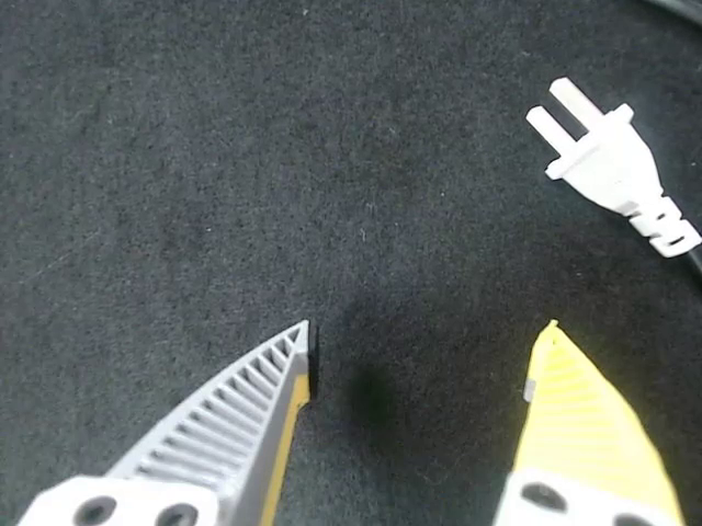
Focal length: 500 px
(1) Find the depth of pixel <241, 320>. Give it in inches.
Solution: 5.6
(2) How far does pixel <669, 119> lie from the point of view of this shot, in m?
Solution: 0.139
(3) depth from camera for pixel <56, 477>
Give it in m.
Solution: 0.142
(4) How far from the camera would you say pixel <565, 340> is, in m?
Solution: 0.115
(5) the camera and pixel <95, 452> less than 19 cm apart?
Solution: yes
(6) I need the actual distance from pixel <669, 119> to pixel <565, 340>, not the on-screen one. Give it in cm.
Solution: 7.4
